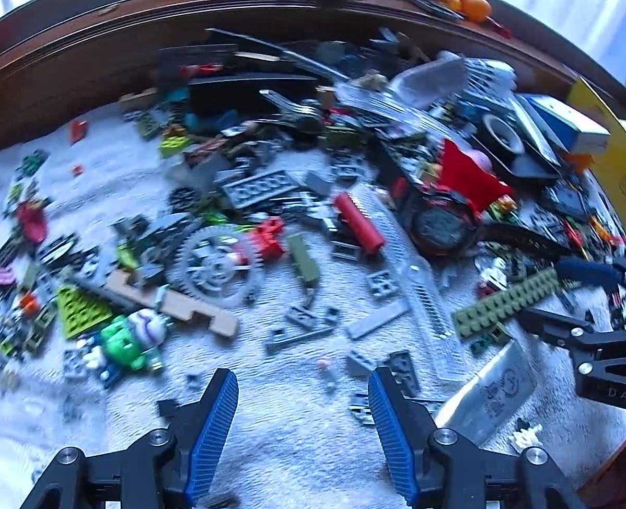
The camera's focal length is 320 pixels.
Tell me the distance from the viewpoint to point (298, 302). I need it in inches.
approximately 6.5in
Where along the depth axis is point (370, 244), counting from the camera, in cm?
approximately 17.1cm
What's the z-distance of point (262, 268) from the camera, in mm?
approximately 171mm
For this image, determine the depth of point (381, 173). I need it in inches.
approximately 8.2in
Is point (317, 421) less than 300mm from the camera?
yes
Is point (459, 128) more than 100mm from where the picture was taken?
yes
